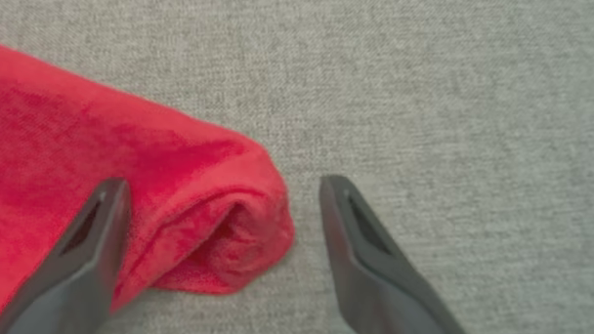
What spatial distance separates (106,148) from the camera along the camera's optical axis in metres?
0.10

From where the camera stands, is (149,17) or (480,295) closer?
(480,295)

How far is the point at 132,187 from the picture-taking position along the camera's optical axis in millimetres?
105

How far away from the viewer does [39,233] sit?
102mm

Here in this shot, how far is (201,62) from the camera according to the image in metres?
0.14

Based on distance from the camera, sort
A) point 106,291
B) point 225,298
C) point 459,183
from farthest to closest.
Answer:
point 459,183, point 225,298, point 106,291

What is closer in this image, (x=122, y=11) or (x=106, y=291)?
(x=106, y=291)

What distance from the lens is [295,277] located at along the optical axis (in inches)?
4.37

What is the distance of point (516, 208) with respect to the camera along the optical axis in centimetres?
12.6

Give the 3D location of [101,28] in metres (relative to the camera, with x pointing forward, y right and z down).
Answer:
(0.137, -0.059, -0.042)

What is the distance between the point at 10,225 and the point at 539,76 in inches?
5.67

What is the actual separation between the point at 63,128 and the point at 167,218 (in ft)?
0.10

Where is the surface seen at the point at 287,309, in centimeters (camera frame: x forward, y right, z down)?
(10.8, -0.2, 3.1)

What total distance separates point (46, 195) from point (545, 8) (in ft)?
0.51

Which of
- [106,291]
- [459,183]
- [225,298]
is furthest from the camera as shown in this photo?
[459,183]

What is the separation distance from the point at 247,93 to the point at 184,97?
17 millimetres

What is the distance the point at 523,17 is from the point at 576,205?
61 millimetres

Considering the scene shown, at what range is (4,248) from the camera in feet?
0.32

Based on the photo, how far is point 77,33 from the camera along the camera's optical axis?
13.5 centimetres

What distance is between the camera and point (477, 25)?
0.15m

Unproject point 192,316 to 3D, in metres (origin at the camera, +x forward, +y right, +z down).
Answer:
(0.104, -0.023, 0.033)

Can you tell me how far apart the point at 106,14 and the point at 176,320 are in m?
0.10

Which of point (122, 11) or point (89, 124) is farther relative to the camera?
point (122, 11)
